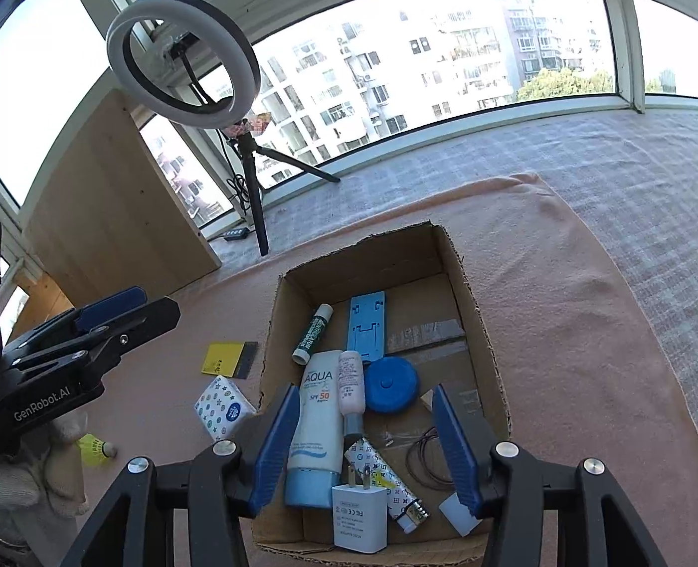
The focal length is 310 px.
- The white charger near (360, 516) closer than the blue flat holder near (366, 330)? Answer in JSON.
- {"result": true}
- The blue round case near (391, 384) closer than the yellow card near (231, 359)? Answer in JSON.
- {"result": true}
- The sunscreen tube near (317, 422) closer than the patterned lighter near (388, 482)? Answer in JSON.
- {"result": false}
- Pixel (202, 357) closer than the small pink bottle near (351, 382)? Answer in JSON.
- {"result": false}
